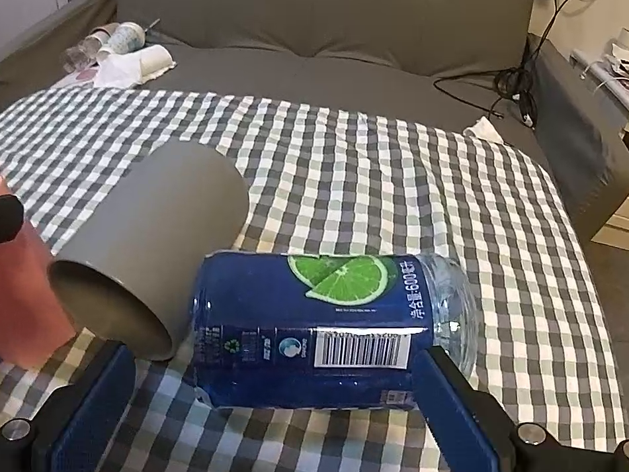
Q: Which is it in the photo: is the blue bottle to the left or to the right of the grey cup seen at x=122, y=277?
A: right
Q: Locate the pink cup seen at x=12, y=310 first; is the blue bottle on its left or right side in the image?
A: right
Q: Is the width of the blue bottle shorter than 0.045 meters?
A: no
